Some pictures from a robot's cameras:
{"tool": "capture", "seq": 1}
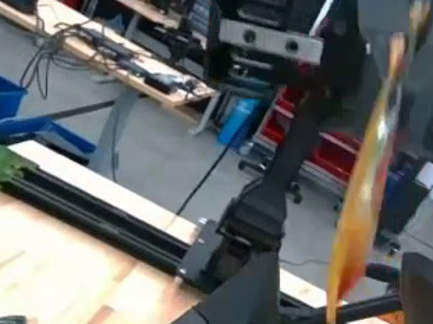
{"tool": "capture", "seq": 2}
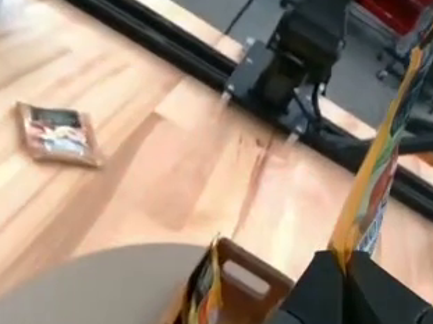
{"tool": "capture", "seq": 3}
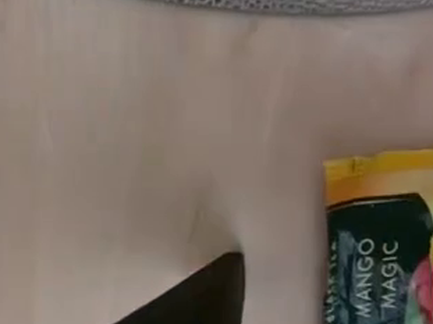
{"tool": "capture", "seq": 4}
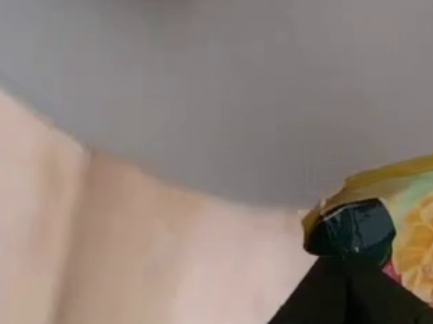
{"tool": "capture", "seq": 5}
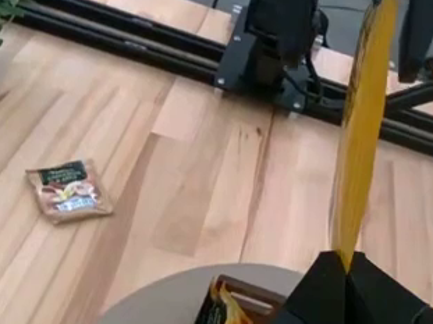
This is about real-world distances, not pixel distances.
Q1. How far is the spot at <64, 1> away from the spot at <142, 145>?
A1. 0.26 metres

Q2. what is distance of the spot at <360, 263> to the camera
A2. 0.09 metres

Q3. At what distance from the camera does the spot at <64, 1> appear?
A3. 0.67 metres

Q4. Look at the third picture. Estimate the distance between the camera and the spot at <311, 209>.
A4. 0.10 metres

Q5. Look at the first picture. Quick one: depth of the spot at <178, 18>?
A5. 4.71 metres

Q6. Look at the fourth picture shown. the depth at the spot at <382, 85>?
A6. 0.17 metres

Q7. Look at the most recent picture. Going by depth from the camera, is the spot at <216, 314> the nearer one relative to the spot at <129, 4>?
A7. yes

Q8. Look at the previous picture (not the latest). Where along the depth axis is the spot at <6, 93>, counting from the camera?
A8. 0.18 metres

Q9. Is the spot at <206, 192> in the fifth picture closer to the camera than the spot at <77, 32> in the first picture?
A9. yes

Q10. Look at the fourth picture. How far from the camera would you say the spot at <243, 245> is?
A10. 0.18 metres

